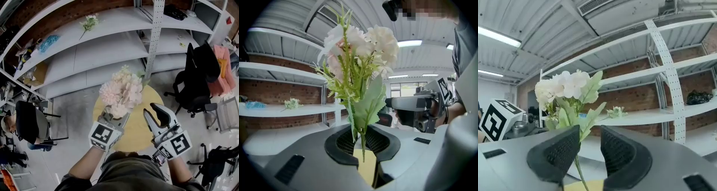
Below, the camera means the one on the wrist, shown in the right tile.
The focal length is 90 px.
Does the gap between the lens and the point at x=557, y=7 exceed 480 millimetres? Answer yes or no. yes
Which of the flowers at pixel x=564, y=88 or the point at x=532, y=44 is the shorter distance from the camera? the flowers at pixel x=564, y=88
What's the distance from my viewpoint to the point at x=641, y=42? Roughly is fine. approx. 89 centimetres
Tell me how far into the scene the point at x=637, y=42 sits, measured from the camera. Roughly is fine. approx. 89 centimetres
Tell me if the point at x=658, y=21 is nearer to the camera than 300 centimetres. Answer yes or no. yes
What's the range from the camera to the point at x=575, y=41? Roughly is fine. approx. 197 centimetres
